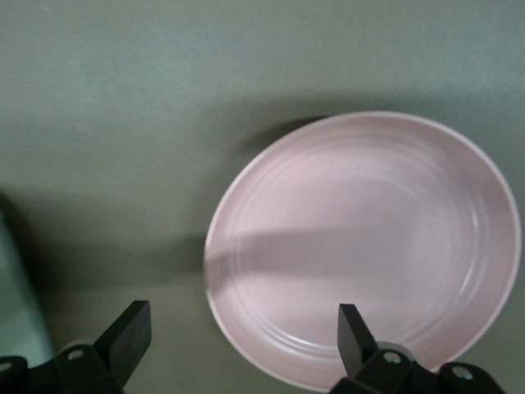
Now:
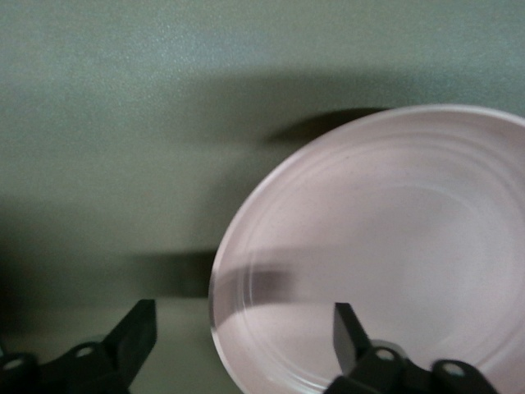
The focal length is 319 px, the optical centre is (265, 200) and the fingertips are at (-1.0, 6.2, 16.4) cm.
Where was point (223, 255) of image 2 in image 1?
[213, 236]
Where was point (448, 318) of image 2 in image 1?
[403, 286]
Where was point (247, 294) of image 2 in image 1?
[236, 268]
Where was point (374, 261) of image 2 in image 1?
[337, 237]
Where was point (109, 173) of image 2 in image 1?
[127, 171]
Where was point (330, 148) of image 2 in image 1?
[294, 146]
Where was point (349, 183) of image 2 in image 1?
[312, 174]
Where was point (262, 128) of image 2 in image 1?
[244, 133]
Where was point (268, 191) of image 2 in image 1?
[247, 182]
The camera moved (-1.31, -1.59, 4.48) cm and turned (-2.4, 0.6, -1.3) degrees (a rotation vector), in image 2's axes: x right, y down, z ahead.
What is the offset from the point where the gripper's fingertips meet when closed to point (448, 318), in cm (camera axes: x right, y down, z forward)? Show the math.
Match in image 1: (403, 286)
Lens distortion: small
Without the rotation = (403, 286) rotated by (2.4, -0.6, 1.3) degrees = (396, 274)
Parallax in x = 396 - 448 = -52 px
Pixels from centre = 396 - 265 = 131 px
Depth = (focal length × move right - pixels from centre × move ahead) / parallax = (319 × (-1.31) - 131 × 4.48) / (-52) = (-417.89 - 586.88) / (-52) = -1004.77 / (-52) = 19.3 cm
Right of the camera ≈ 11.3 cm
Down from the camera ≈ 7.2 cm
From the fingertips = (right, down, depth) - fingertips = (11.3, 7.2, 19.3) - (-1.0, 6.2, 16.4) = (12.3, 1.0, 2.9) cm
Between the fingers? no
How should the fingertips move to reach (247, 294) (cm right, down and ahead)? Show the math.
Match in image 1: (236, 268)
Lens distortion: small
Without the rotation = (236, 268) rotated by (2.4, -0.6, 1.3) degrees = (231, 254)
Parallax in y = 254 - 294 = -40 px
Pixels from centre = 254 - 200 = 54 px
Depth = (focal length × move down - pixels from centre × move ahead) / parallax = (319 × (-1.59) - 54 × 4.48) / (-40) = (-507.21 - 241.92) / (-40) = -749.13 / (-40) = 18.7 cm
Right of the camera = (x - centre x) × depth / focal length = (247 - 265) × 18.7 / 319 = -1.1 cm
Down from the camera = (y - centre y) × depth / focal length = (294 - 200) × 18.7 / 319 = 5.5 cm
From the fingertips = (right, down, depth) - fingertips = (-1.1, 5.5, 18.7) - (-1.0, 6.2, 16.4) = (-0.1, -0.7, 2.3) cm
Between the fingers? no
